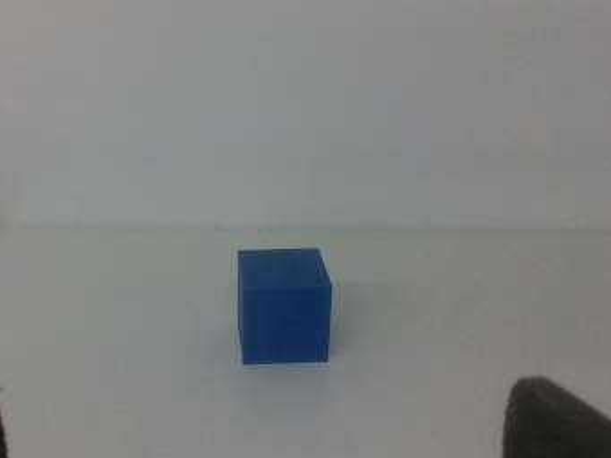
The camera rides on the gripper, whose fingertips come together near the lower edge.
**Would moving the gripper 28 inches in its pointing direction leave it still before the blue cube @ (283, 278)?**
No

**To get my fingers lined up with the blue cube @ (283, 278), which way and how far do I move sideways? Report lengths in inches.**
1.1 right

